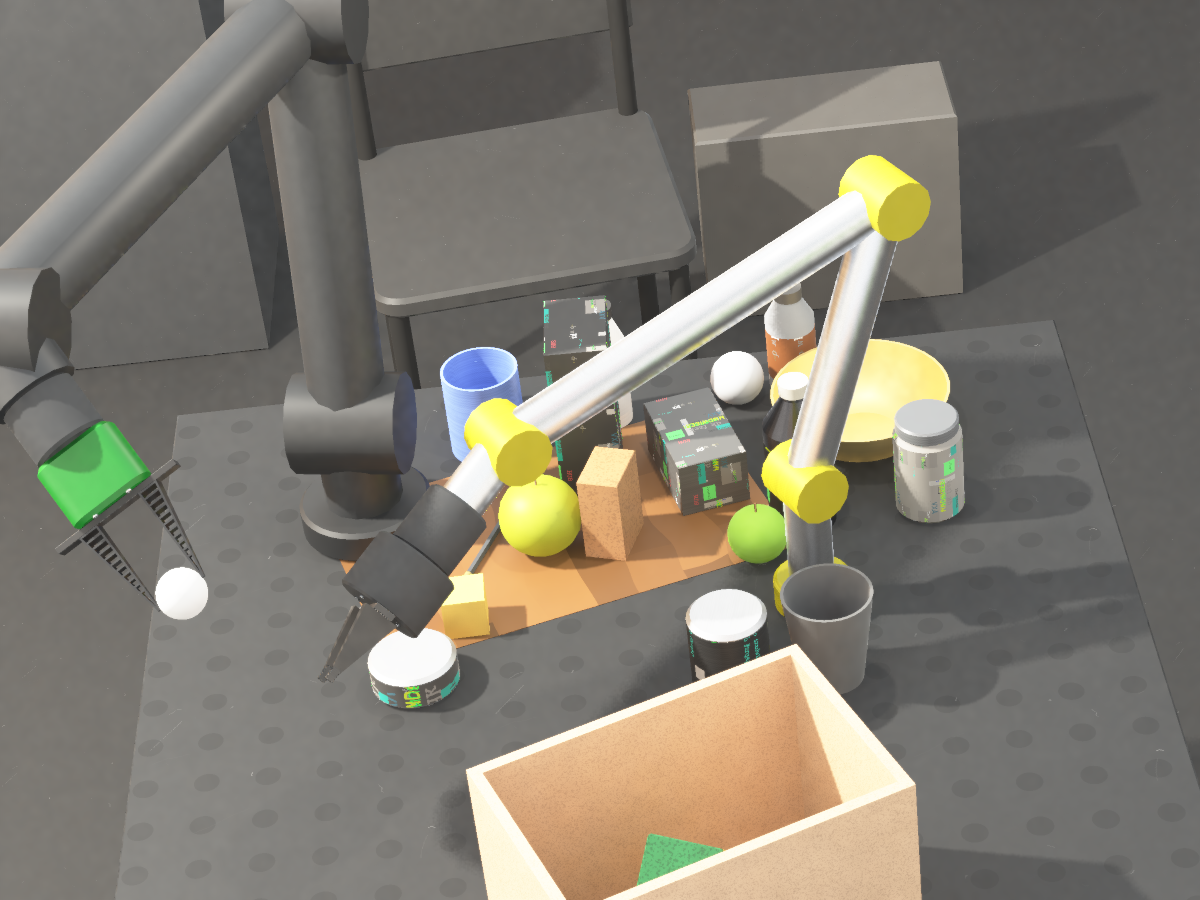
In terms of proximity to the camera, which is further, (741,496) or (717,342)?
(717,342)

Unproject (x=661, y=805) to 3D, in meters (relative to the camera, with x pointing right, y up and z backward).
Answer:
(0.052, -0.298, -2.438)

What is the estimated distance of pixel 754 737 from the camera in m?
2.44

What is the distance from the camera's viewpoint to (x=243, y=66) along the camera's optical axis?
2.62 meters

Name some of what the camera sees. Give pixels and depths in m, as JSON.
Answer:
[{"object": "cube", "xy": [466, 608], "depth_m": 2.802}, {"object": "ball", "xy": [181, 593], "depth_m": 2.367}]

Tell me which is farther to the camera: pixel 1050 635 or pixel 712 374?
pixel 712 374

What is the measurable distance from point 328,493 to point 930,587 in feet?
2.01

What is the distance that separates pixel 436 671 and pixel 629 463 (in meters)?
0.30

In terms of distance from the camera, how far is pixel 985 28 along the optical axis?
17.163ft

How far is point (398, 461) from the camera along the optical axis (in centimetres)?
288.0

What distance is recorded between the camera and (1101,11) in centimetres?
523.9

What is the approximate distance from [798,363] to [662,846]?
0.82m

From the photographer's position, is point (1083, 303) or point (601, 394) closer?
point (601, 394)

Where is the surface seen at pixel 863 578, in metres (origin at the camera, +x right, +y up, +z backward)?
(0.243, -0.118, -2.680)

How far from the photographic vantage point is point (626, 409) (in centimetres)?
307.3

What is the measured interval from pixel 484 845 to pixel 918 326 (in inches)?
88.66

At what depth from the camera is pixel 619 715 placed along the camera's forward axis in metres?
2.37

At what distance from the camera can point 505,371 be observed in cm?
306.1
